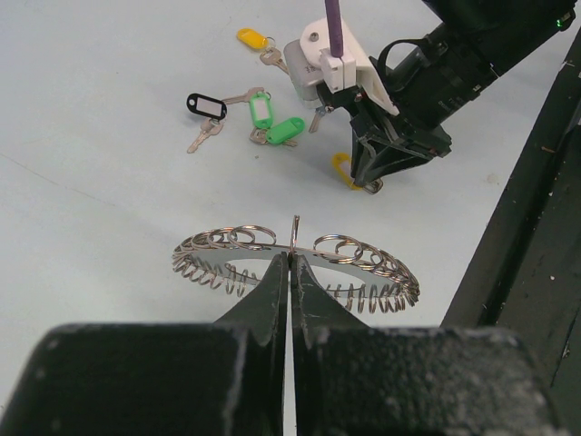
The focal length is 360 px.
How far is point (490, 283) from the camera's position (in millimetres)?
350

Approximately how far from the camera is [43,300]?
35.0 centimetres

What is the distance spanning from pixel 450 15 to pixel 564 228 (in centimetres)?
27.7

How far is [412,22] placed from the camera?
0.458 m

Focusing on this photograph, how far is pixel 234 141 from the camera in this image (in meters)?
0.404

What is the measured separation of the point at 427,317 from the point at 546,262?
0.134 metres

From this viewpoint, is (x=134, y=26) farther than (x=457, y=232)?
Yes

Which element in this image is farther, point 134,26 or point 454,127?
point 134,26

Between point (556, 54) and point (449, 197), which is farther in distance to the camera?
point (556, 54)

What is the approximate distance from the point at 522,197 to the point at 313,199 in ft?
0.749

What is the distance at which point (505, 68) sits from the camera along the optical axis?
0.778 ft

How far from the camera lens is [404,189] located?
1.242 feet

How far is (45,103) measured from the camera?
430 millimetres

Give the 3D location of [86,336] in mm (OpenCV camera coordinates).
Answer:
(-20, 11, 34)

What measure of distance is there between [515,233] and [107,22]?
566 mm

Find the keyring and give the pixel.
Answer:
(356, 255)

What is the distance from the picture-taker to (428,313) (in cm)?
33.5

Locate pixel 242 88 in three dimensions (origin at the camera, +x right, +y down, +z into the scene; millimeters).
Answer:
(-62, -160, 428)
